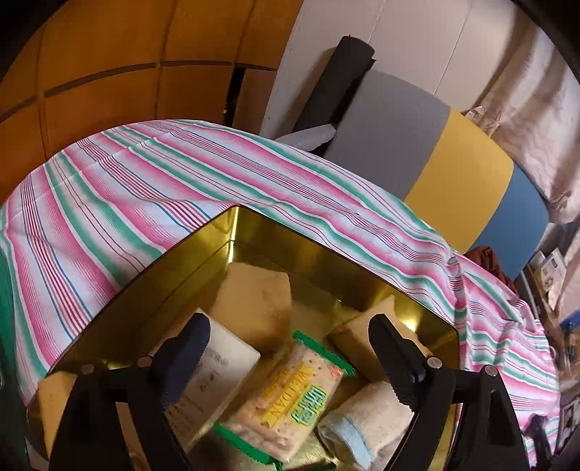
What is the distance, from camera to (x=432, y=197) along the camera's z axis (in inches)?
28.44

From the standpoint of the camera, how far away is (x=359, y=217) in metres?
0.34

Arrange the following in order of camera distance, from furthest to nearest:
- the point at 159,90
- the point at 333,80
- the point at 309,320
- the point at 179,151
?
the point at 333,80, the point at 159,90, the point at 179,151, the point at 309,320

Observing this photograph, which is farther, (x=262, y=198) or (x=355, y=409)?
(x=262, y=198)

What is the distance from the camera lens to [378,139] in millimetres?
728

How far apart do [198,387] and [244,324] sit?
6.6cm

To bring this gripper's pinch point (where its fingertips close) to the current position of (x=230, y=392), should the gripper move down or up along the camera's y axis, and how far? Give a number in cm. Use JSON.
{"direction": "down", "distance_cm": 3.9}

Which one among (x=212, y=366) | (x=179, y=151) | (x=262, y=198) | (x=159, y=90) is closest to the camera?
(x=212, y=366)

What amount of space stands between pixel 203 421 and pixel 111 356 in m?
0.10

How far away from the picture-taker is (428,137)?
63.6 cm

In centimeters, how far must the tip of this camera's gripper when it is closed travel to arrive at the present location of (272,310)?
4.2

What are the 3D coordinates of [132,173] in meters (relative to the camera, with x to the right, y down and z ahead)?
(-0.247, -0.127, 0.274)

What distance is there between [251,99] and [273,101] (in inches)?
8.20

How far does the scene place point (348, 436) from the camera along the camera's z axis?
0.342 feet

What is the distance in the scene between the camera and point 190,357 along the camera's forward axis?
3.20 inches

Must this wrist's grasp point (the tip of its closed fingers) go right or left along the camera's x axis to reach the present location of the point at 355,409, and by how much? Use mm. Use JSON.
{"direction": "right", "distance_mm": 47}

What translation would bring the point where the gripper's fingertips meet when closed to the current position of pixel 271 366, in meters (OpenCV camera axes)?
(-0.013, 0.057, 0.033)

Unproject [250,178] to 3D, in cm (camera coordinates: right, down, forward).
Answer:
(-6.0, -12.0, 33.8)

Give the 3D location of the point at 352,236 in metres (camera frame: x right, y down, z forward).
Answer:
(0.091, -0.024, 0.304)

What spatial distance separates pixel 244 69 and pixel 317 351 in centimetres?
104.9

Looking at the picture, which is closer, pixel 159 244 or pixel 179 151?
pixel 159 244

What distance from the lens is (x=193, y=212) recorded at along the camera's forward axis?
0.24 metres

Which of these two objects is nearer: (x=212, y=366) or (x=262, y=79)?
(x=212, y=366)

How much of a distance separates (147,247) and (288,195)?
0.703 ft

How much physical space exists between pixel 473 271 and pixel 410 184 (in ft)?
1.71

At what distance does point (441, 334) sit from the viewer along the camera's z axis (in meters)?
0.18

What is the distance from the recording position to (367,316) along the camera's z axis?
16.9 centimetres
